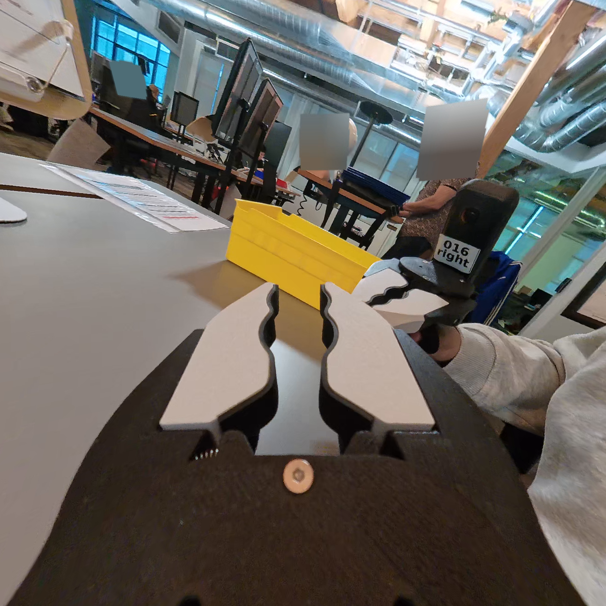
### Identify whichever of the spot at pixel (125, 318) and the laminated sheet seen at (144, 203) lies farther from the camera.
Between the laminated sheet seen at (144, 203) and the spot at pixel (125, 318), the one that lies farther from the camera is the laminated sheet seen at (144, 203).

### The grey desk seen at (98, 295): more than 5 inches from the lens or not?
yep

### Where along the depth axis is the grey sleeve seen at (511, 374), counting from the camera?
From the look of it, the grey sleeve seen at (511, 374) is 11.7 inches from the camera.

### distance from camera to the spot at pixel (487, 192)?
Measured from the camera, the spot at pixel (487, 192) is 7.9 inches away.

### Give me the direct distance from the grey sleeve seen at (511, 374) to the grey desk seen at (98, 295).
The vector from the grey sleeve seen at (511, 374) to the grey desk seen at (98, 295) has a length of 17.8 inches.

### Tell me how far into the scene the yellow plastic bin seen at (288, 255) sits, measured from the camera.
The camera depth at the yellow plastic bin seen at (288, 255) is 16.2 inches.

### Give me the depth of the spot at pixel (135, 193).
From the look of it, the spot at pixel (135, 193) is 22.4 inches from the camera.

### Looking at this photo, what's the depth of the spot at pixel (152, 151)?
Measured from the camera, the spot at pixel (152, 151) is 81.0 inches away.

